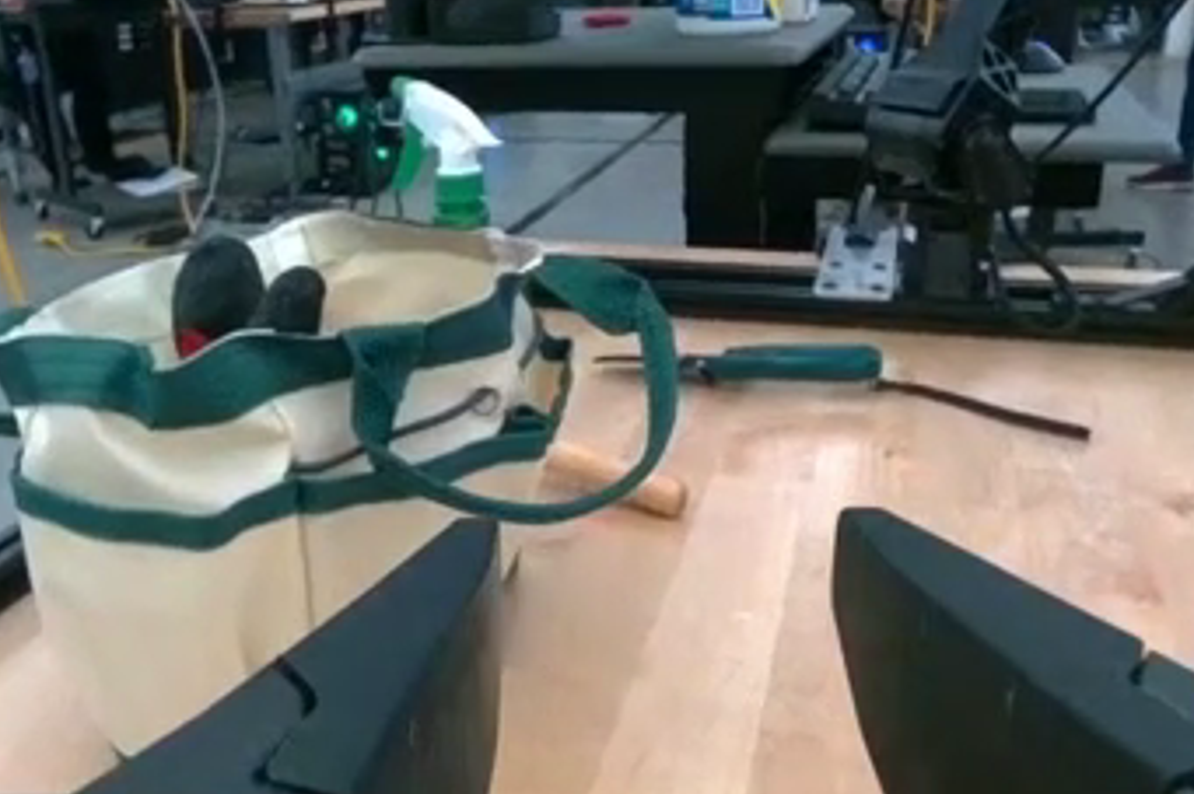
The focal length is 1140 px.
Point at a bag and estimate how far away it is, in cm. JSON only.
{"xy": [239, 477], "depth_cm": 32.1}
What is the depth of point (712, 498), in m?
0.519
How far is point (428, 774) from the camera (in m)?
0.073
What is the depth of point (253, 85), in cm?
481.5
